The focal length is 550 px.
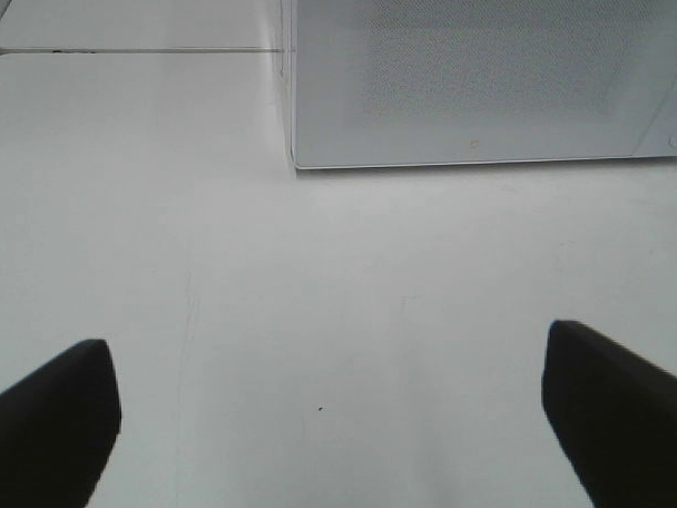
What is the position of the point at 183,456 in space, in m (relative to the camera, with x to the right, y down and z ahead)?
(-0.101, 0.131, 0.365)

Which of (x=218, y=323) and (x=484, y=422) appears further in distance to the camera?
(x=218, y=323)

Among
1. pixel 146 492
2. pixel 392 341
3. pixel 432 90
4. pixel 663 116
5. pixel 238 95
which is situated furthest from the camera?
pixel 238 95

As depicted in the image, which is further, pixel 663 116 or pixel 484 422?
pixel 663 116

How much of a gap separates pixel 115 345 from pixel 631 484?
0.387 meters

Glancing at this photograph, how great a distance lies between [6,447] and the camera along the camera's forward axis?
0.273ft

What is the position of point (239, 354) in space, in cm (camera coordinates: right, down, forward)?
(-7.4, 7.6, 41.5)

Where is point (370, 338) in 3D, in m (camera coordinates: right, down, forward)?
(0.025, 0.066, 0.432)

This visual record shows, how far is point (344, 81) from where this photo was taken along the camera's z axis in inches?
18.21

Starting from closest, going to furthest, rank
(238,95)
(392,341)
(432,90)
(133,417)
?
(133,417) < (392,341) < (432,90) < (238,95)

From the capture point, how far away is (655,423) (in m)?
0.086

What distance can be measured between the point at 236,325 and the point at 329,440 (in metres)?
0.115

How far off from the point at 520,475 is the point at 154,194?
0.388 meters

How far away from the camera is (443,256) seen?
49.1 cm

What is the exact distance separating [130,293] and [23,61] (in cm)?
39.6

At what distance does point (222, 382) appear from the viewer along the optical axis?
400 millimetres

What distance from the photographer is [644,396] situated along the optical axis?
89 mm

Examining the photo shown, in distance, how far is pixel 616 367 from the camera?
3.82 inches

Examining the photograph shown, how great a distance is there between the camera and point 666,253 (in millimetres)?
510

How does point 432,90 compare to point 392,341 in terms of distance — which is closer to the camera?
point 392,341

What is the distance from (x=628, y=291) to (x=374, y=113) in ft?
0.882

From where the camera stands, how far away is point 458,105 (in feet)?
1.640

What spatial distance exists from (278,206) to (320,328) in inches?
5.54
